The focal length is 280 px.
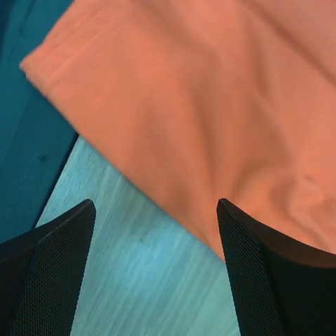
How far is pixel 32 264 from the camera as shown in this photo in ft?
0.268

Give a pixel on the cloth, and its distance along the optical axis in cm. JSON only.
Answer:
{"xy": [219, 105], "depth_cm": 19.8}

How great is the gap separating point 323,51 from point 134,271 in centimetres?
21.4

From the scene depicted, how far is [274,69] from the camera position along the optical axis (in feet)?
0.650

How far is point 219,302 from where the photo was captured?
22.0 cm

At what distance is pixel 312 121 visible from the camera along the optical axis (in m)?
0.206

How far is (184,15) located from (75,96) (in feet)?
0.303

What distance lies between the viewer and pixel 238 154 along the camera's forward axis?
204mm

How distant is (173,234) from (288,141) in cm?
11.1

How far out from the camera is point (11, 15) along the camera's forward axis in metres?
0.177

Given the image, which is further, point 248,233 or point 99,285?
point 99,285

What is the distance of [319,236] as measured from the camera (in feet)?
0.719

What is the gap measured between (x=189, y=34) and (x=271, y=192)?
13.0 cm

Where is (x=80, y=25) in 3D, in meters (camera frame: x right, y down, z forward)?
(-0.058, -0.094, 0.181)

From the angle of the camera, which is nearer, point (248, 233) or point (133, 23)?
point (248, 233)

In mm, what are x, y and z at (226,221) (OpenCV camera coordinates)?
(28, 26, 132)

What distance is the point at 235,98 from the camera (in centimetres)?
19.9

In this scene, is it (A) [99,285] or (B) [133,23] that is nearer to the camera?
(B) [133,23]
